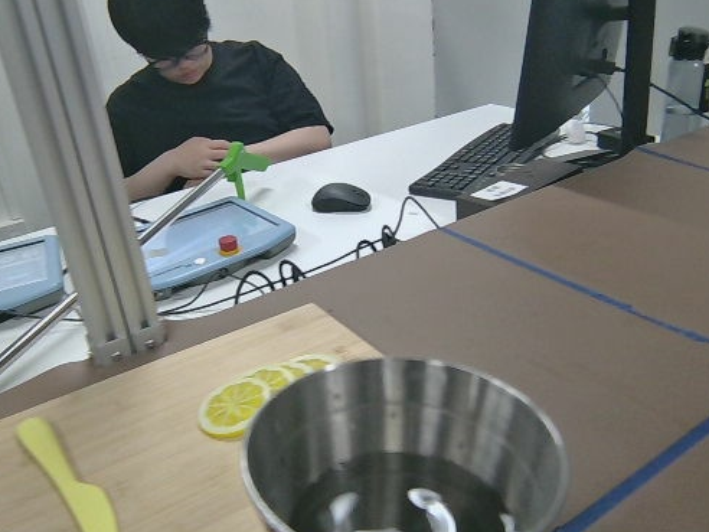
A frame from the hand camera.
- By how much does the camera's distance to the desk at x=309, y=199 exceed its distance to the surface at x=167, y=518, in mm? Digits only.
= 834
- How much is the distance from the surface at x=317, y=166 to the desk at x=309, y=199, in mm? Digits only.
= 192
- camera to the surface at x=111, y=418 distance pls
I need it in mm. Digits only.
= 512
- Given the surface at x=299, y=16 and the surface at x=509, y=320, return the one farther from the camera.
= surface at x=299, y=16
- From this vantage point, how far off is the surface at x=56, y=439, in mm? Digits only.
= 488
- Give the depth of the surface at x=10, y=248 relative to the camera. I need it in mm. Digits only.
= 1062
- From where this photo was taken, how far away is the surface at x=317, y=166, in mm? Digits only.
= 1423
